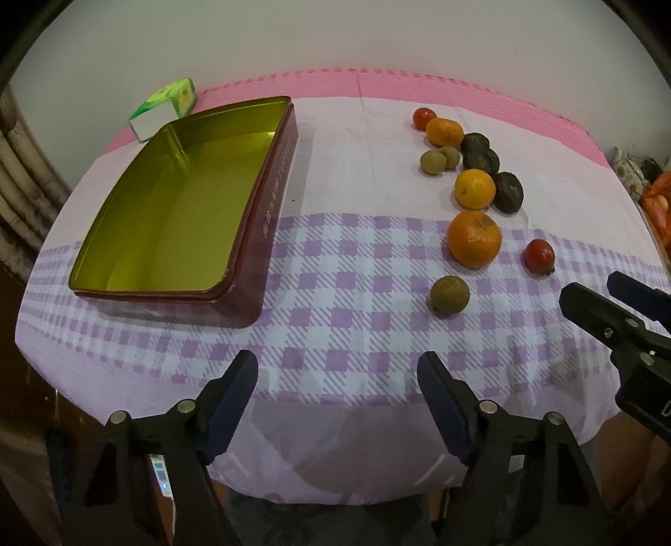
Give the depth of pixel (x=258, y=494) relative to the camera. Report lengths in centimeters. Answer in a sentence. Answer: The depth of pixel (x=258, y=494) is 11.1 cm.
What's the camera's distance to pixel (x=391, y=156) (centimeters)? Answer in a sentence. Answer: The range from the camera to pixel (x=391, y=156) is 23.5 cm.
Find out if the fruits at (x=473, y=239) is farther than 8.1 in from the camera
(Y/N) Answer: N
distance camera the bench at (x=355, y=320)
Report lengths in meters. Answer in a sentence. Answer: The distance from the camera to the bench at (x=355, y=320) is 0.160 m.
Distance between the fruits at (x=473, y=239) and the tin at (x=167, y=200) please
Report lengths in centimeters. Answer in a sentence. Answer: The actual distance between the fruits at (x=473, y=239) and the tin at (x=167, y=200) is close to 28.4 cm.
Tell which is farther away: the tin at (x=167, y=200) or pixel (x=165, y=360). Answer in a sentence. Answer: Of the tin at (x=167, y=200) and pixel (x=165, y=360), the one with the larger depth is the tin at (x=167, y=200).
